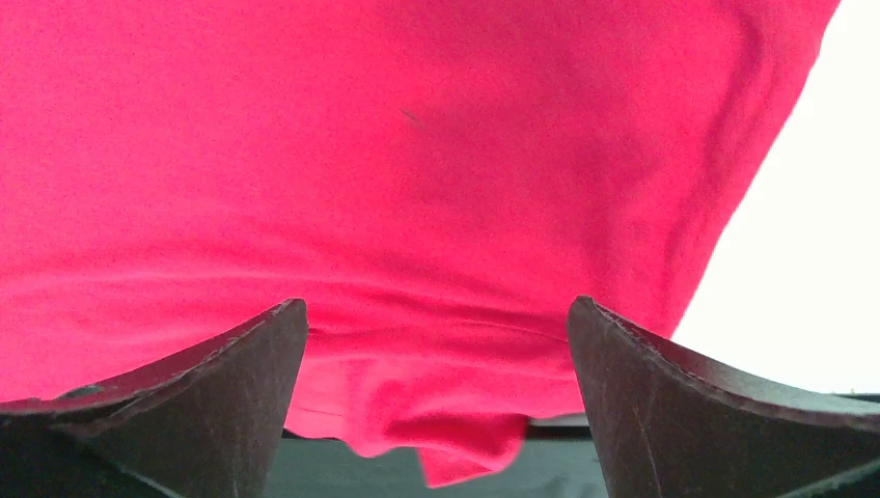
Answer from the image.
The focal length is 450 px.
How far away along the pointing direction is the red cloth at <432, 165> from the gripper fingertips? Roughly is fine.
About 3 in
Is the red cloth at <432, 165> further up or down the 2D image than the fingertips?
Up
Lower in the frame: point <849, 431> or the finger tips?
Point <849, 431>
